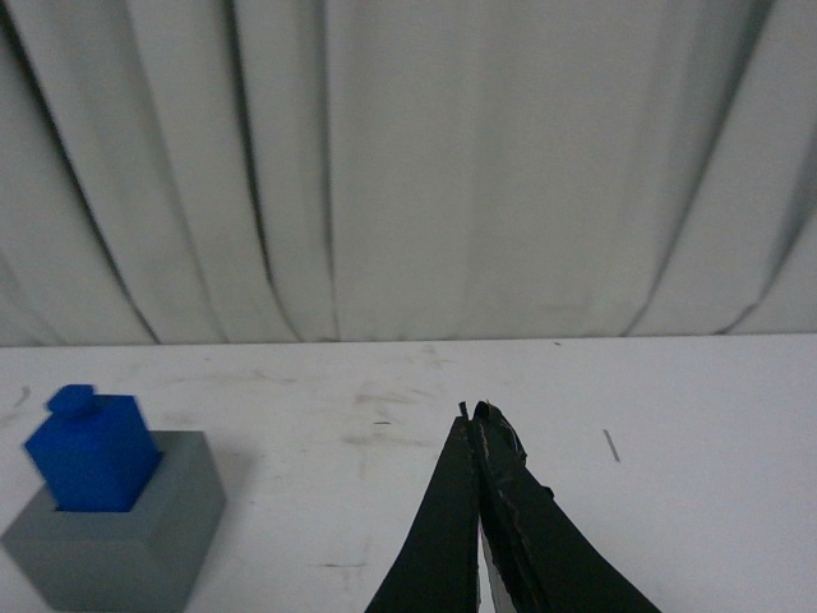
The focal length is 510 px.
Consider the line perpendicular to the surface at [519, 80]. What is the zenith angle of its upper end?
87 degrees
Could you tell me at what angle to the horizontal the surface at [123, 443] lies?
89 degrees
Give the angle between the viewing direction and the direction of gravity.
59 degrees
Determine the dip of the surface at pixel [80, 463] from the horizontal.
89 degrees
